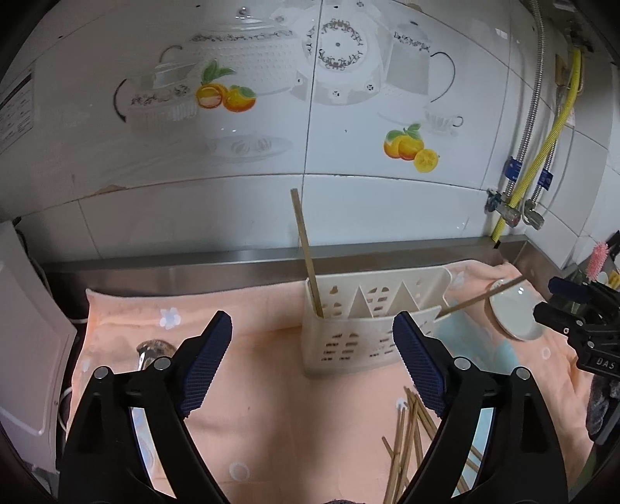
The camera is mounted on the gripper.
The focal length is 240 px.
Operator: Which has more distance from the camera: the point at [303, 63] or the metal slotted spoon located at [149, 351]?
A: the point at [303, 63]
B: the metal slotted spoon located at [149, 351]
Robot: B: the metal slotted spoon located at [149, 351]
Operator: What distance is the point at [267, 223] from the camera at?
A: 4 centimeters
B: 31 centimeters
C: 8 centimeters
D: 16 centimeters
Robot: B: 31 centimeters
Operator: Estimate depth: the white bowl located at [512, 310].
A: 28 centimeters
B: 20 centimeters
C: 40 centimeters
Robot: C: 40 centimeters
